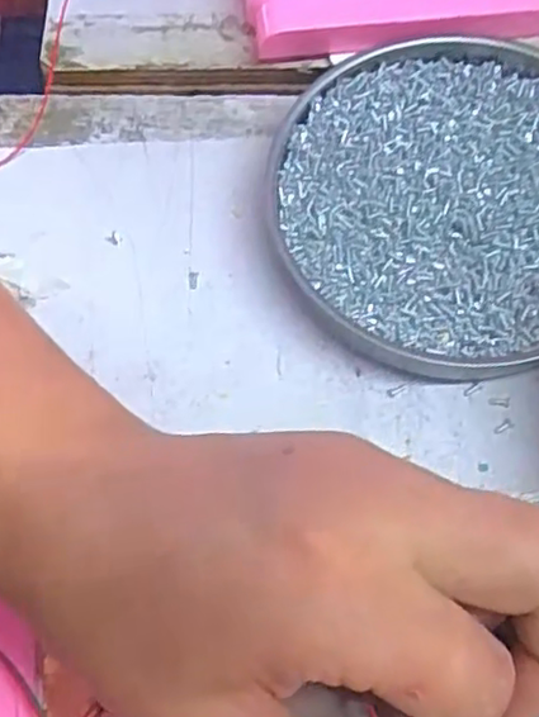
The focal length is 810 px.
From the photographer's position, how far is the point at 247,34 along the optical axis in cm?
33.4

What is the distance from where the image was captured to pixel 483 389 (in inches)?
11.04

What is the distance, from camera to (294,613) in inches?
5.81

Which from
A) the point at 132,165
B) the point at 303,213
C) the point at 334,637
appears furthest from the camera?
the point at 132,165

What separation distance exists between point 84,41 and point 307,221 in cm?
12.6

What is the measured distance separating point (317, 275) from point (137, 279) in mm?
68

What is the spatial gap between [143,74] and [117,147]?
0.03 meters

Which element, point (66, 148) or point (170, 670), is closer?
point (170, 670)

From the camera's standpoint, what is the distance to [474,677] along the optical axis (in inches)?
6.04

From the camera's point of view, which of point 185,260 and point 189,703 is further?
point 185,260

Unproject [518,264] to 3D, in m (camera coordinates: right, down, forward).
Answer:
(0.088, -0.033, 0.285)

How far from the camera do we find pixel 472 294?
11.14 inches

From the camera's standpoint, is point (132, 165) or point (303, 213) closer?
point (303, 213)

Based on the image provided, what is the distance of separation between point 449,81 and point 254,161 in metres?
0.08

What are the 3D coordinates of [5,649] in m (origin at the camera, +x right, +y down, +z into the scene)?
(-0.071, 0.078, 0.214)

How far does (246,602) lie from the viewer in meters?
0.15

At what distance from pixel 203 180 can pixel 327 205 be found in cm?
5.5

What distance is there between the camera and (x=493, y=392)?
280 millimetres

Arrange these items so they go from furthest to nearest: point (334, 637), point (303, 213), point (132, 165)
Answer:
point (132, 165), point (303, 213), point (334, 637)

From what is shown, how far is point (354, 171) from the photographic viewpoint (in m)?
0.30

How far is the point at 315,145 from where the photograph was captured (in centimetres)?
30.0

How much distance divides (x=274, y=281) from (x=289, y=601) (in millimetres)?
168

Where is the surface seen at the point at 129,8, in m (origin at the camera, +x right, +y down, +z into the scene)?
(-0.058, -0.145, 0.340)
